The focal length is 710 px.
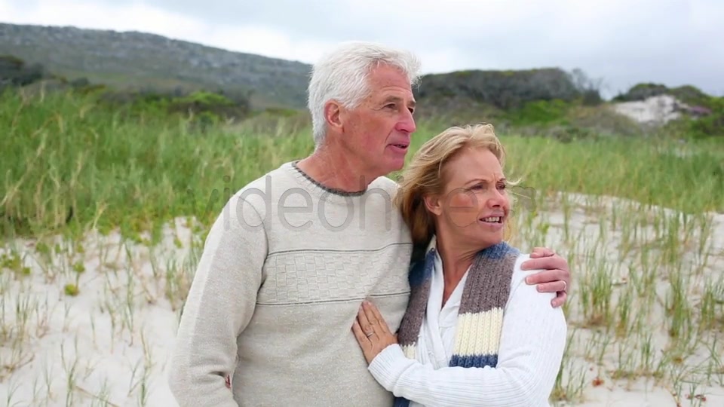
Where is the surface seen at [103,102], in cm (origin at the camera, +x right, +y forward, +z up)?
(-339, 937, 133)

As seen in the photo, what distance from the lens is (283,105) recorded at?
1759cm

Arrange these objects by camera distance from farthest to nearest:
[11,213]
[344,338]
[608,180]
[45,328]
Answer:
[608,180] → [11,213] → [45,328] → [344,338]

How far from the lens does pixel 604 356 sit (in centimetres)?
425

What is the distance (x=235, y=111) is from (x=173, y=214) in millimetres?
10962

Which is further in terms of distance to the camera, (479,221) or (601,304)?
(601,304)

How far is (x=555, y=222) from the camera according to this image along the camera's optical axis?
5793 millimetres

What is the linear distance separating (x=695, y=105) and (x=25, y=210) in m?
17.3

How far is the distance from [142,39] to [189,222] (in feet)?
51.8

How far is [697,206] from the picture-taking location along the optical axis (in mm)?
5453

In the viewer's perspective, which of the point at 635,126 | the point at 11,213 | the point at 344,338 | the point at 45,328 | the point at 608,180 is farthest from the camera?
the point at 635,126

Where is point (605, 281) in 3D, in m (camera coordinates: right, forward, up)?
(1.50, 4.39, -0.48)

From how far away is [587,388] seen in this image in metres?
4.00

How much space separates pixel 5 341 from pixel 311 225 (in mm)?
2479

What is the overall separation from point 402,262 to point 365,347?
14.7 inches

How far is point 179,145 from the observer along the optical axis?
6723 millimetres

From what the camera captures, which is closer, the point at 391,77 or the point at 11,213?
the point at 391,77

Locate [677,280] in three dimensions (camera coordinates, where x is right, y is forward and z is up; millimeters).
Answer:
(1989, 4500, -482)

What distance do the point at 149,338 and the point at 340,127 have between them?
2362 millimetres

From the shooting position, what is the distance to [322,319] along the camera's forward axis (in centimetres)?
231

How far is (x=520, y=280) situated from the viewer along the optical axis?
87.7 inches

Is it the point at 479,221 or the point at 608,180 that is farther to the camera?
the point at 608,180

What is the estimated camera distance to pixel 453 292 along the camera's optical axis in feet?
7.87
